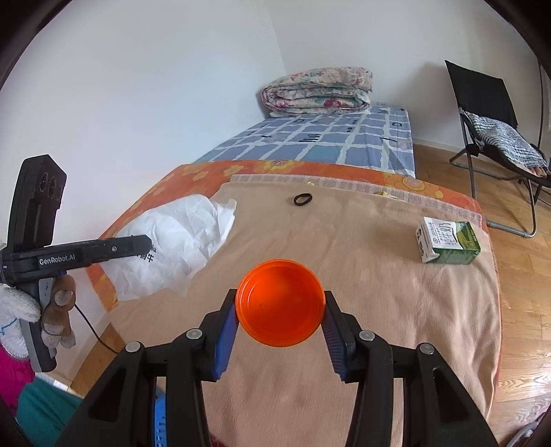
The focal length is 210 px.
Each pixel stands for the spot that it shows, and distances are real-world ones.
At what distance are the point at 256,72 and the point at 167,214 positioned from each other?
154.1 cm

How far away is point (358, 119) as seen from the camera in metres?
0.989

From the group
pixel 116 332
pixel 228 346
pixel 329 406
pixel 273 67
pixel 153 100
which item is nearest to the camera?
pixel 228 346

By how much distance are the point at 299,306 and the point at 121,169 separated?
3.120 ft

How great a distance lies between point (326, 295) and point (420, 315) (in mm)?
215

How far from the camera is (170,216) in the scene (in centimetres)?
18.9

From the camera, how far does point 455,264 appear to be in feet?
0.835

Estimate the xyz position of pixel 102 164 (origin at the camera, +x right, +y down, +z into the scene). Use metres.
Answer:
(-0.712, -0.307, 0.605)

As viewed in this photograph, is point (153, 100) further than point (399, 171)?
Yes

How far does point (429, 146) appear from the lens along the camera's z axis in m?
1.279

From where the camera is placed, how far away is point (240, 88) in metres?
1.120

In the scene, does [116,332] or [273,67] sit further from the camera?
[273,67]

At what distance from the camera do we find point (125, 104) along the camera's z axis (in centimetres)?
59.3

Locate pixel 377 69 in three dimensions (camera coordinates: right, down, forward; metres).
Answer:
(0.761, -1.298, 1.094)

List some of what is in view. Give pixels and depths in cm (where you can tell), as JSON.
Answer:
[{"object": "folded quilt", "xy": [317, 91], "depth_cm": 109.6}, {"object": "bed", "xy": [379, 309], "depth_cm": 24.9}, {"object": "black ring", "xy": [303, 199]}, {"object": "orange cup", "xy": [281, 303], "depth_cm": 11.0}, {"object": "beige blanket", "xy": [344, 275], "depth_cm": 29.8}, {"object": "milk carton", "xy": [448, 242], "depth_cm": 24.3}]

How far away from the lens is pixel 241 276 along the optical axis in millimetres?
337

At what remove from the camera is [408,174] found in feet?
1.639

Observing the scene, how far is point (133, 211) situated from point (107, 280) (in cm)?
36.2
